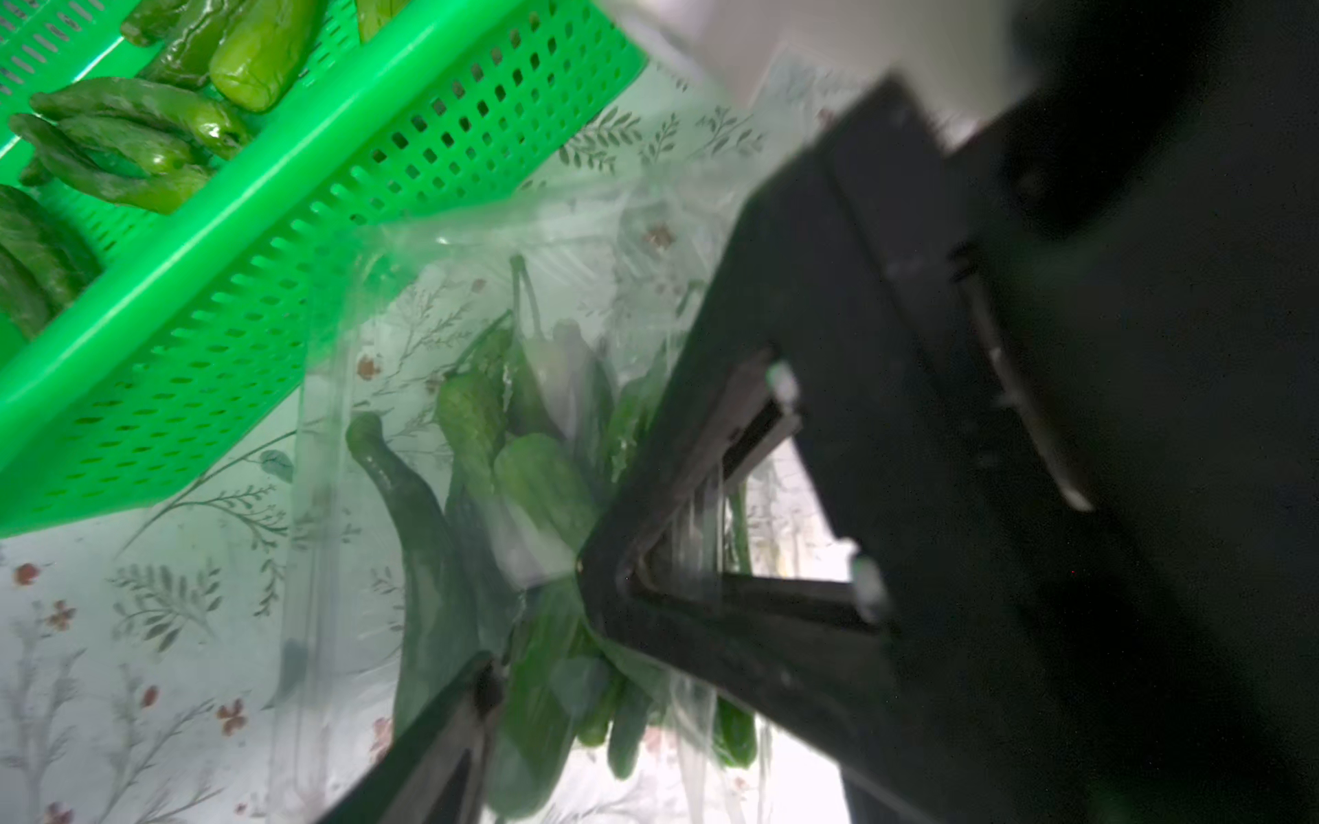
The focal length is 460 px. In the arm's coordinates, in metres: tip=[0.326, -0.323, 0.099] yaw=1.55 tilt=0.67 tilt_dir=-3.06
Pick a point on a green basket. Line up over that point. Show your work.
Green basket: pixel (414, 124)
Spot straight below the gripper: (676, 598)
Offset right in the picture ≈ -0.071 m
Offset up in the picture ≈ 0.135 m
Picture right, in the arm's axes = (cos(yaw), sin(yaw)) = (cos(1.55), sin(1.55)) = (0.021, 1.000)
Picture up, in the arm's axes = (-sin(yaw), cos(yaw)) = (-1.000, 0.021)
Move = offset right × picture right + offset up × picture up = -0.071 × (0.021, 1.000) + 0.135 × (-1.000, 0.021) = (-0.136, -0.068) m
New position = tip + move = (0.326, -0.323) + (-0.136, -0.068) = (0.190, -0.391) m
Distance to move = √((-0.136)² + (-0.068)²) = 0.152 m
Lined up to begin with (within 0.02 m)? 0.152 ≥ 0.02, so no
